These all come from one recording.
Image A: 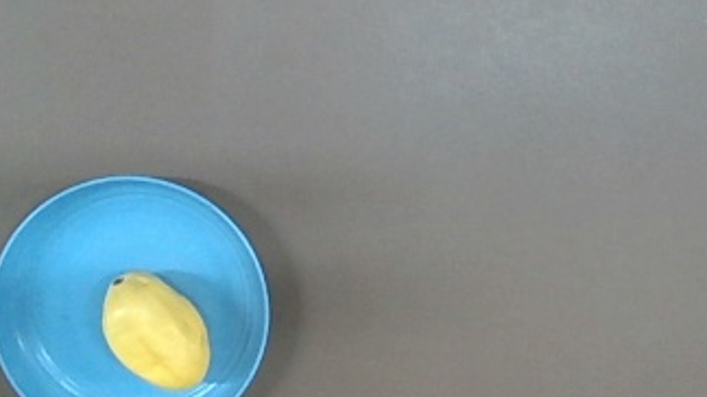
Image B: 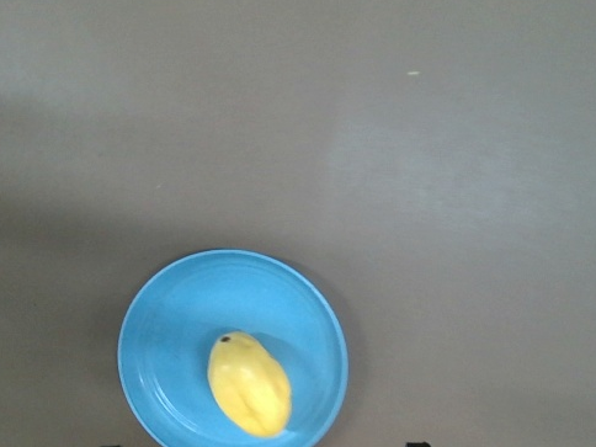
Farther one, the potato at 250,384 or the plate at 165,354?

The plate.

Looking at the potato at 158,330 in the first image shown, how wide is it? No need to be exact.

60 mm.

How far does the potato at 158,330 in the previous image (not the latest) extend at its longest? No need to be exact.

90 mm.

